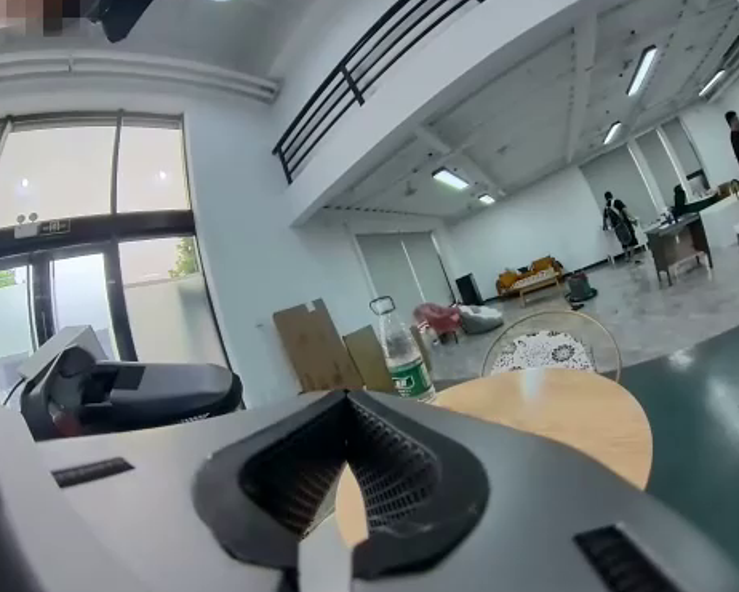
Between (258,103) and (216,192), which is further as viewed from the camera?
(258,103)

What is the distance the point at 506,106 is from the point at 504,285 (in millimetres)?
4320

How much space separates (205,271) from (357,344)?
206.7 cm

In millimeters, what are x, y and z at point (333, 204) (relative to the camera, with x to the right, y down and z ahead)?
(-534, -1390, 3459)

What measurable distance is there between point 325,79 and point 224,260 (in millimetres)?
2388

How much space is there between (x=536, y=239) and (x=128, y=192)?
7.340m

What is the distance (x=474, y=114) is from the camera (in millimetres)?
2153

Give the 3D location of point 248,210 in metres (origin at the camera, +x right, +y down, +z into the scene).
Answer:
(-1.470, -1.037, 2.623)

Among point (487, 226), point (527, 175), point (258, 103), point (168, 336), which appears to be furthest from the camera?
point (487, 226)

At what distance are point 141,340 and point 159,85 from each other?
3.347 m

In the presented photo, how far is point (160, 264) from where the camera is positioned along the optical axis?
2071 millimetres

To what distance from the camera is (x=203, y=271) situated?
2289 millimetres

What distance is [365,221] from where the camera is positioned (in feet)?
13.680

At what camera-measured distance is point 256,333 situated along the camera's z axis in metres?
2.393

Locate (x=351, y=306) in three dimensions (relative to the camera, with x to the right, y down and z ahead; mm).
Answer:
(-260, 150, 3434)

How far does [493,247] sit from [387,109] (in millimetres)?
4855

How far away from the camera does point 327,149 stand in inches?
88.18

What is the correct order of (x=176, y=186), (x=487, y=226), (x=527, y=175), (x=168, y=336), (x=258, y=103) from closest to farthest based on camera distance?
1. (x=168, y=336)
2. (x=176, y=186)
3. (x=258, y=103)
4. (x=527, y=175)
5. (x=487, y=226)

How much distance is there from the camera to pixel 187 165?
2.248 m

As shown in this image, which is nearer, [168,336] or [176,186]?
[168,336]

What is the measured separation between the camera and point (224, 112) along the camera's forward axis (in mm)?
2598

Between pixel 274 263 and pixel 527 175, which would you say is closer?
pixel 274 263

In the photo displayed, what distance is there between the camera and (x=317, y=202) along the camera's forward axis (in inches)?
104.88
